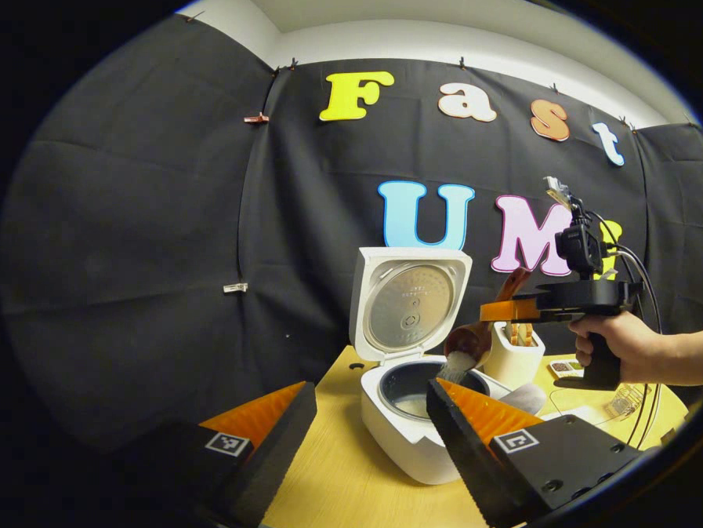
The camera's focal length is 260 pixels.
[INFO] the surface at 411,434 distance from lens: 25.7 cm
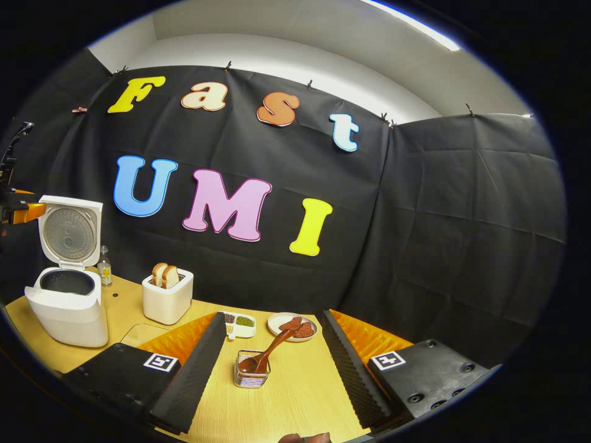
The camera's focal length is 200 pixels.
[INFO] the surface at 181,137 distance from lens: 70.2 cm
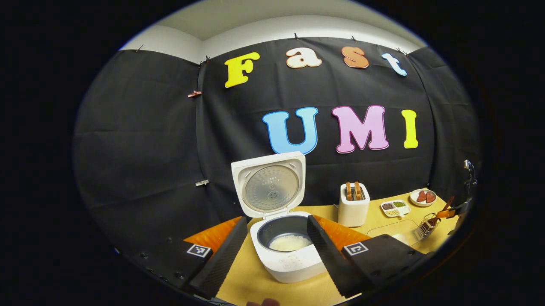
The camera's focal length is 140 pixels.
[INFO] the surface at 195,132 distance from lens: 87.9 cm
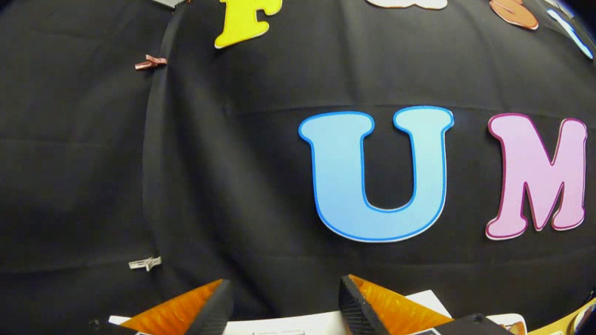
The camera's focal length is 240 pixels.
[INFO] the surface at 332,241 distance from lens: 48.1 cm
